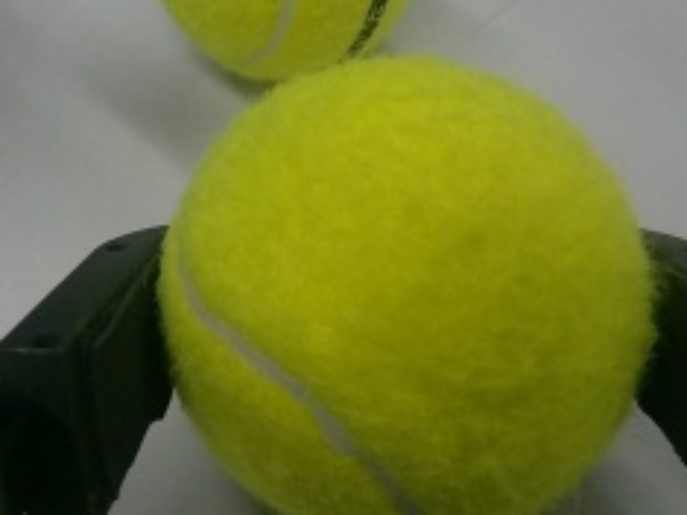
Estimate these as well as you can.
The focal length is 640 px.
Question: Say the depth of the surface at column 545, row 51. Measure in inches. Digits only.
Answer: 6.9

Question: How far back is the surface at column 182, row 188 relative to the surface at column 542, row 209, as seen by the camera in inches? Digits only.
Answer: 3.5

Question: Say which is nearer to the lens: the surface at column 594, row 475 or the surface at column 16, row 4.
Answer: surface at column 594, row 475

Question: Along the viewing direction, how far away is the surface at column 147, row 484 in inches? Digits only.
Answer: 4.4

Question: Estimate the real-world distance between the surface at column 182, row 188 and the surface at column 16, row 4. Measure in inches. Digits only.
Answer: 4.1

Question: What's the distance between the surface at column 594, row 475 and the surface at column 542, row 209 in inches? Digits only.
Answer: 2.6

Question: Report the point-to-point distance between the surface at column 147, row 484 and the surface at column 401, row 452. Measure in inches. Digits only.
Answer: 2.3

